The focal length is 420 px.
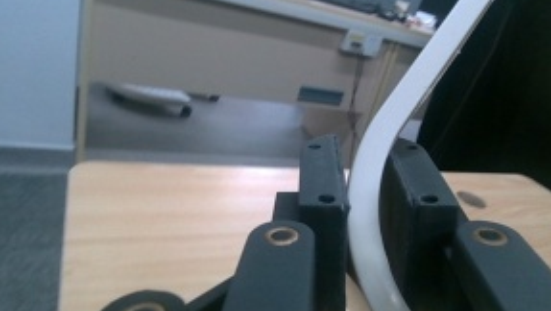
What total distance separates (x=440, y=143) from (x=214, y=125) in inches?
42.30

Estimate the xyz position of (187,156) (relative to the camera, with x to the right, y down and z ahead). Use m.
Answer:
(-0.355, 0.003, 1.751)

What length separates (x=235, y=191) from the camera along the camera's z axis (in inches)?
19.21

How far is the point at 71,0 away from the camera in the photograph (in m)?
1.255

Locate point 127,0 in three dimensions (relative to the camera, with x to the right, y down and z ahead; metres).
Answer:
(-0.452, -0.478, 1.323)

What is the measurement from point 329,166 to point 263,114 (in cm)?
229.4

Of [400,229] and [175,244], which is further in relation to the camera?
[175,244]

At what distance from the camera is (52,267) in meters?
1.092

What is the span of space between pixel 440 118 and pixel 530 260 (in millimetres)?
1655

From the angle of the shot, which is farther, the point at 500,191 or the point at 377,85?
the point at 377,85

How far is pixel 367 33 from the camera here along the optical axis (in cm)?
162.0

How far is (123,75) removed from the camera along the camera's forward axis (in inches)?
56.83

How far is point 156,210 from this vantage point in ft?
1.387

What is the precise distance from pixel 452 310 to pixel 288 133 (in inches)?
84.69

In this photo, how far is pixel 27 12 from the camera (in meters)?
1.234

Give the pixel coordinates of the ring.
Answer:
(384, 144)

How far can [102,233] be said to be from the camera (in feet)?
1.235

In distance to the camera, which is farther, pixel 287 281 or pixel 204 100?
pixel 204 100
